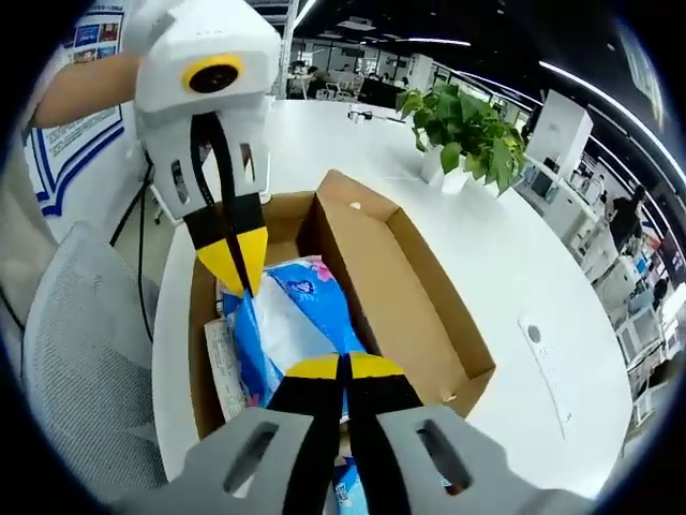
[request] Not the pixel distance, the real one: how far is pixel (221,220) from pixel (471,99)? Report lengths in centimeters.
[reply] 51.8 centimetres
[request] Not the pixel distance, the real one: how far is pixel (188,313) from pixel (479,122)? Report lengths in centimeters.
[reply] 64.3 centimetres
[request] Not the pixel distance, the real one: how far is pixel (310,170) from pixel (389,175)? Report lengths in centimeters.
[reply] 21.1 centimetres
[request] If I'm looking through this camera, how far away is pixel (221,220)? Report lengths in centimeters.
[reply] 12.0 centimetres
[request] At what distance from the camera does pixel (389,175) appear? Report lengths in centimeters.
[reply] 57.4 centimetres
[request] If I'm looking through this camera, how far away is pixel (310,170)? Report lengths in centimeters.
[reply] 52.9 centimetres
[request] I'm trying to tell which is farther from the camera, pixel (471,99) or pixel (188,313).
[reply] pixel (471,99)
